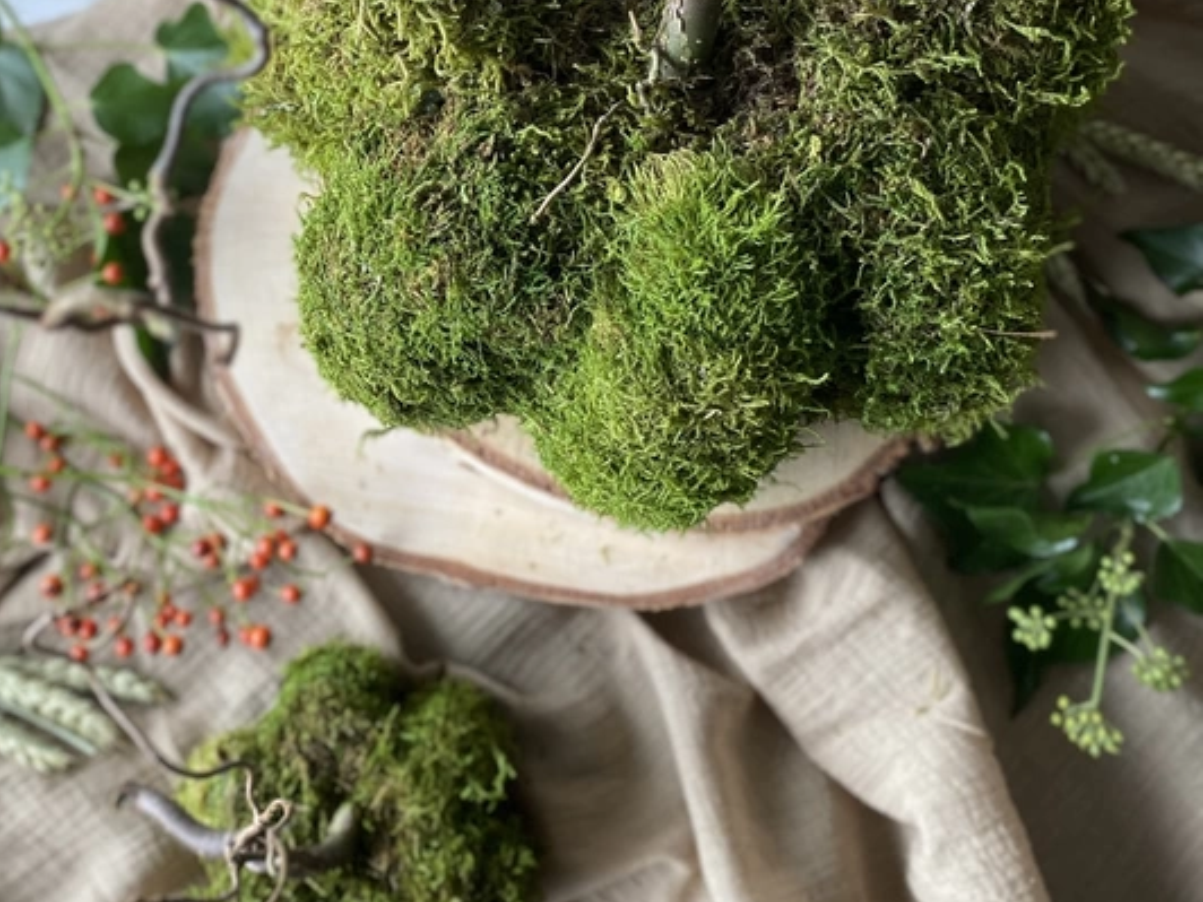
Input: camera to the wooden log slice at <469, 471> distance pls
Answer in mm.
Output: 580 millimetres.
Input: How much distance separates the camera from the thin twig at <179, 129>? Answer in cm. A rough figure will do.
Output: 59 centimetres.
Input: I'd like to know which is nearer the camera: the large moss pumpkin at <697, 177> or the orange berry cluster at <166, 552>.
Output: The large moss pumpkin.
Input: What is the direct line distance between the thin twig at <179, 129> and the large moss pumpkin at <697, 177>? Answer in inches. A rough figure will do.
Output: 8 inches.
